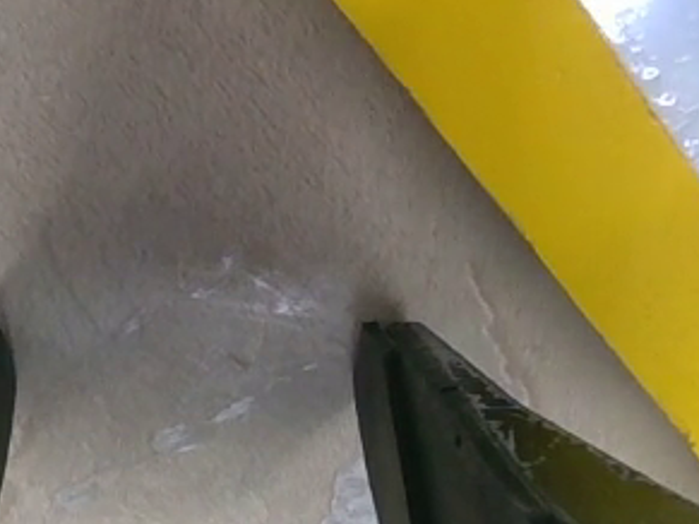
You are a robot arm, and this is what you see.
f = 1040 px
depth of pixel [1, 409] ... 5.4 in.
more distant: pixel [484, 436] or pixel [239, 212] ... Pixel [239, 212].
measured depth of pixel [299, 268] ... 5.7 in.
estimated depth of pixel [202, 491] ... 6.5 in.
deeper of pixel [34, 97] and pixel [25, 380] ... Pixel [25, 380].
